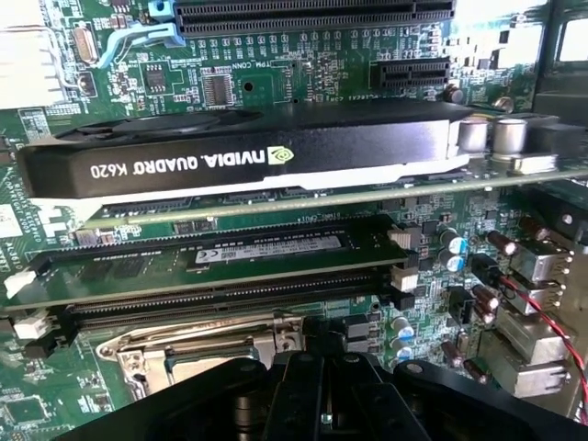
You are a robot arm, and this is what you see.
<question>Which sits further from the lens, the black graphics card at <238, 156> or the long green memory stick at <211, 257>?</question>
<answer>The long green memory stick</answer>
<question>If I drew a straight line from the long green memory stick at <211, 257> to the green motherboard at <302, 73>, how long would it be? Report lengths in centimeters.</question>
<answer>7.4 cm</answer>
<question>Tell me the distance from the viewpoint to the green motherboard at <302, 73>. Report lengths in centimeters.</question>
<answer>12.8 cm</answer>
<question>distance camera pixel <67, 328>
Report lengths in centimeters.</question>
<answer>14.5 cm</answer>
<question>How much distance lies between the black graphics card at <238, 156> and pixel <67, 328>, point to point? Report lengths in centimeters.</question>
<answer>12.6 cm</answer>
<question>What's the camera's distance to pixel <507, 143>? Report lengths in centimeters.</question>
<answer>8.3 cm</answer>
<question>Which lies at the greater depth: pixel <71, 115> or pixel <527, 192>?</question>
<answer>Pixel <527, 192></answer>
